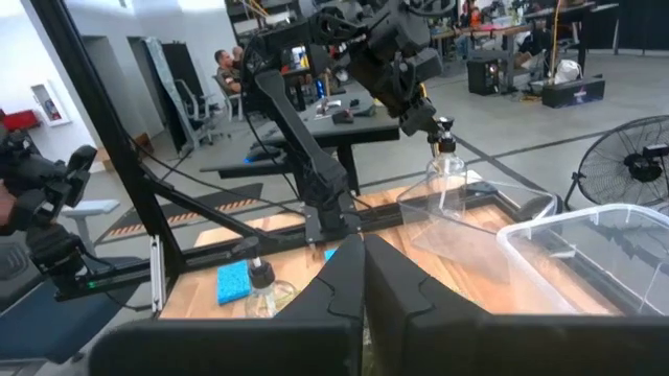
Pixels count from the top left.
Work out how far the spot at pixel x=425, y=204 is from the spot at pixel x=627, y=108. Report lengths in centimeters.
approximately 390.7cm
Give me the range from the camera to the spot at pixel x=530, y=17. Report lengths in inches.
approximately 174.1in
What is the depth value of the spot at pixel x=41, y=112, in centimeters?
approximately 474.6cm
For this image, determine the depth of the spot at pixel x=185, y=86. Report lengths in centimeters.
approximately 515.6cm
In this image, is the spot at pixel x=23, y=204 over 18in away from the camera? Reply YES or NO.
YES
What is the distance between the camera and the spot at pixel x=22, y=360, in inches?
approximately 42.8in
